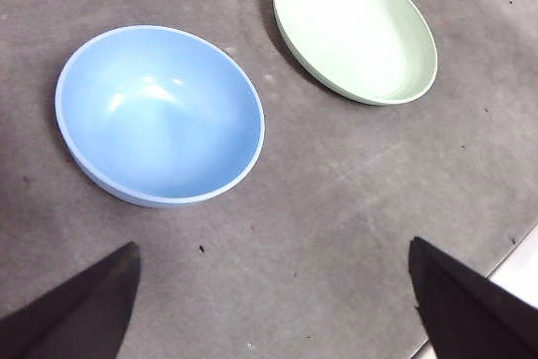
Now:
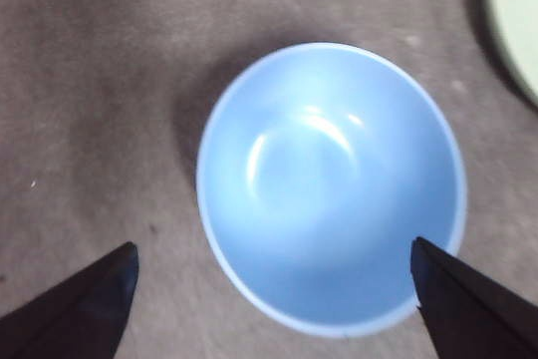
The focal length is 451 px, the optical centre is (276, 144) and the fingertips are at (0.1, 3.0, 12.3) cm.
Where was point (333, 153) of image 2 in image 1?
[168, 110]
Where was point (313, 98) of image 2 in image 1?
[145, 67]
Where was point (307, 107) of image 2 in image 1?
[143, 77]
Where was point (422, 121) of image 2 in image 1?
[231, 78]
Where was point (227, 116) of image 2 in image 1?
[77, 72]
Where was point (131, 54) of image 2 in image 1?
[3, 58]
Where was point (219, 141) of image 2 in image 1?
[72, 95]
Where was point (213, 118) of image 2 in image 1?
[62, 74]
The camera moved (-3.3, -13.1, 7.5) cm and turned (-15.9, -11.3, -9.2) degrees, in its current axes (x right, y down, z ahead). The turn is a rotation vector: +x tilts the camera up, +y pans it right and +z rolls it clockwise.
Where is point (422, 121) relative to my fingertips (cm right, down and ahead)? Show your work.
Same point in image 1: (231, 78)
Lens distortion: small
Corrected for the turn = (231, 78) rotated by (15.9, 11.3, 9.2) degrees = (343, -59)
Shift in y = -59 - 121 = -180 px
Pixels from centre = -59 - 144 = -203 px
Depth = (focal length * move down - pixels from centre * move ahead) / shift = (451 * (-13.1) - (-203) * 7.5) / (-180) = (-5908.1 - (-1522.5)) / (-180) = -4385.6 / (-180) = 24.4 cm
Right of the camera = (x - centre x) * depth / focal length = (422 - 276) * 24.4 / 451 = 7.9 cm
Down from the camera = (y - centre y) * depth / focal length = (121 - 144) * 24.4 / 451 = -1.2 cm
Offset = (right, down, depth) - fingertips = (7.9, -1.2, 24.4) - (0.1, 3.0, 12.3) = (7.8, -4.2, 12.1) cm
Between the fingers? no
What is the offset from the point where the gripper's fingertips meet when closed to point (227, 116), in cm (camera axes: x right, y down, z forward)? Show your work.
Same point in image 1: (77, 72)
Lens distortion: small
Corrected for the turn = (77, 72) rotated by (15.9, 11.3, 9.2) degrees = (187, -82)
Shift in y = -82 - 116 = -198 px
Pixels from centre = -82 - 144 = -226 px
Depth = (focal length * move down - pixels from centre * move ahead) / shift = (451 * (-13.1) - (-226) * 7.5) / (-198) = (-5908.1 - (-1695)) / (-198) = -4213.1 / (-198) = 21.3 cm
Right of the camera = (x - centre x) * depth / focal length = (227 - 276) * 21.3 / 451 = -2.3 cm
Down from the camera = (y - centre y) * depth / focal length = (116 - 144) * 21.3 / 451 = -1.3 cm
Offset = (right, down, depth) - fingertips = (-2.3, -1.3, 21.3) - (0.1, 3.0, 12.3) = (-2.4, -4.3, 9.0) cm
Between the fingers? no
